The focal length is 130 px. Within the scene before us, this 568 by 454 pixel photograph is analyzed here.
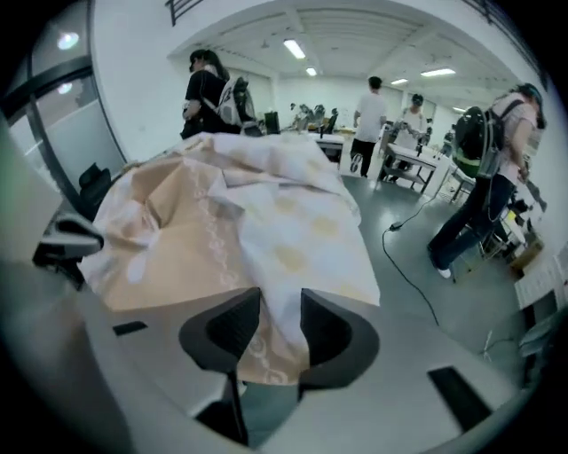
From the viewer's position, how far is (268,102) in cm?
440.2

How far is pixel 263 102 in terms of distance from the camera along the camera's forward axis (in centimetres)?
415.1

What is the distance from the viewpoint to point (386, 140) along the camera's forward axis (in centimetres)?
285.4

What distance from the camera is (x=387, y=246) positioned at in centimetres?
104.9

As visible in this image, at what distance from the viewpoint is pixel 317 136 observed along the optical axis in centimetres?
172.4

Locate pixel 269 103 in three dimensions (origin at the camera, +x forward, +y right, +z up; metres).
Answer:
(4.466, -0.514, 5.040)

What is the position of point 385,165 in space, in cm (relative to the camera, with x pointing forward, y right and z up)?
(173.5, 166.4, 94.1)

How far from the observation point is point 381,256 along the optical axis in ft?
3.23

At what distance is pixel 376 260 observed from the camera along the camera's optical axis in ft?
3.18

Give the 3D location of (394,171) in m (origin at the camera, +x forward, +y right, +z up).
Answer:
(1.638, 1.743, 0.812)

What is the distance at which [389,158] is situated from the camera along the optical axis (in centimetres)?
159.0

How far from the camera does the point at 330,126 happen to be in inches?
114.64
